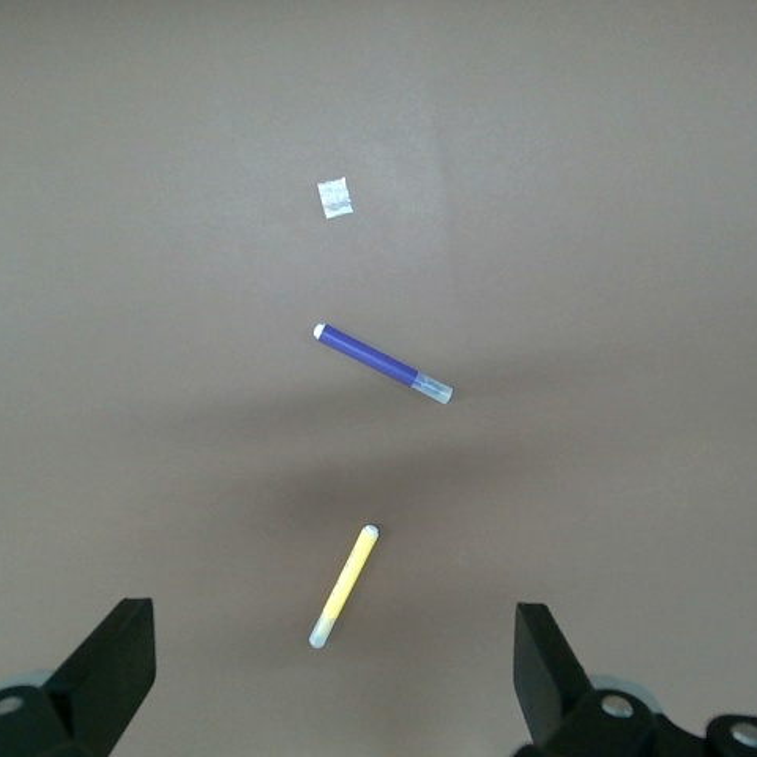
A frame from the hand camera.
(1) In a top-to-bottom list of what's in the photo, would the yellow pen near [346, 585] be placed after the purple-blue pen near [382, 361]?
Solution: yes
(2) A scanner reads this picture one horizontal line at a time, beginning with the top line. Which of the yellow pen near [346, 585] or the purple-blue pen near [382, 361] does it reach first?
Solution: the purple-blue pen
